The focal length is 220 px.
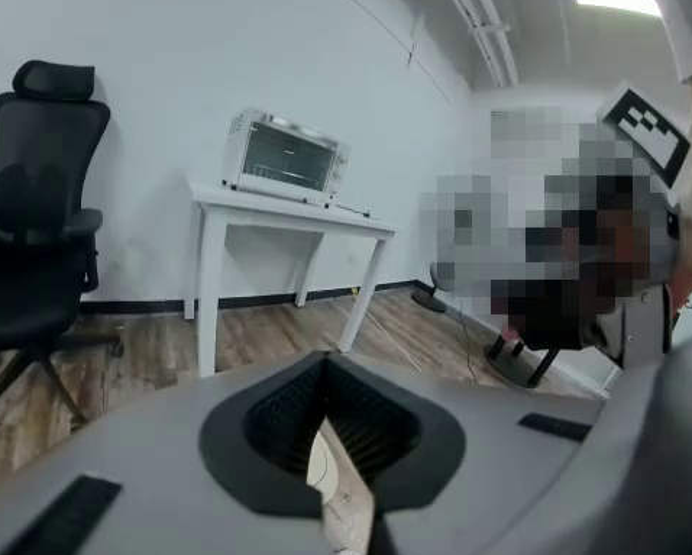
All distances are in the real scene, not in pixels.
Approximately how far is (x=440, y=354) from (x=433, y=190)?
5.794 feet

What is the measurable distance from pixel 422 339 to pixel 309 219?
4.764 feet

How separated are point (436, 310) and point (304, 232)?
1770 millimetres

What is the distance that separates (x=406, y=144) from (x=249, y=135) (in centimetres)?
160.9

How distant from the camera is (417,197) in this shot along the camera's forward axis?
218.0 cm

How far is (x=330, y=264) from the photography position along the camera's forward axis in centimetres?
174.5

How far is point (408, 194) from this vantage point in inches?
80.51

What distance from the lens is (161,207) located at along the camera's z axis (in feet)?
2.608

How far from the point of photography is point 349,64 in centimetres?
103.7

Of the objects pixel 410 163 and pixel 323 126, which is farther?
pixel 410 163

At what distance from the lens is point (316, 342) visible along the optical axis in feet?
4.334

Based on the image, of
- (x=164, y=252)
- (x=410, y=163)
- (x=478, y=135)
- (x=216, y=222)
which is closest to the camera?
(x=216, y=222)

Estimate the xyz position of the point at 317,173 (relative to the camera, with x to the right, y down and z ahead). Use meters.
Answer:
(-0.101, -0.388, 0.755)

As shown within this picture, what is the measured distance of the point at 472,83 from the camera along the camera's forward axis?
2046 millimetres

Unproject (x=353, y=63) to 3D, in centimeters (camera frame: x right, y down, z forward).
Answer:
(8.5, -138.2, 104.6)

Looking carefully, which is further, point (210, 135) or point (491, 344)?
point (491, 344)

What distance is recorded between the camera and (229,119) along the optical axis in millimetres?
807

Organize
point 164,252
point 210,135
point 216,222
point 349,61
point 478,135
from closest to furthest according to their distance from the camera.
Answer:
point 216,222 → point 210,135 → point 164,252 → point 349,61 → point 478,135

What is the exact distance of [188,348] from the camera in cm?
90.3

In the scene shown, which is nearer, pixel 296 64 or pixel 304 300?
pixel 296 64

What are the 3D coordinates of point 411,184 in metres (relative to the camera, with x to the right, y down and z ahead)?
(0.659, -0.894, 2.007)

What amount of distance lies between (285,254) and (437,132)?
2.015m

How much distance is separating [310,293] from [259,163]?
1226mm
